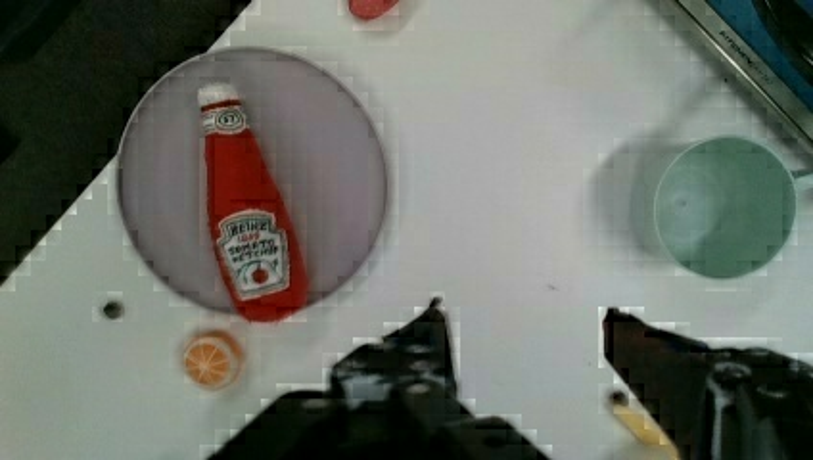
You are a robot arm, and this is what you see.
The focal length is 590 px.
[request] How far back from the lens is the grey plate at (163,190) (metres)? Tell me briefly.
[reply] Seen from the camera, the grey plate at (163,190) lies at a depth of 0.553 m.
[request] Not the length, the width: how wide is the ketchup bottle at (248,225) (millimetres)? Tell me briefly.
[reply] The real width of the ketchup bottle at (248,225) is roughly 62 mm.
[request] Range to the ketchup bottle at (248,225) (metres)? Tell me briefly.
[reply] In camera coordinates, the ketchup bottle at (248,225) has a depth of 0.511 m.
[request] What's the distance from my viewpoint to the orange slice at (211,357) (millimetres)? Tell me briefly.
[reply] The range from the camera to the orange slice at (211,357) is 555 mm.
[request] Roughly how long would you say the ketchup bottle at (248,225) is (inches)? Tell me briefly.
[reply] Measured end to end, the ketchup bottle at (248,225) is approximately 8.7 in.
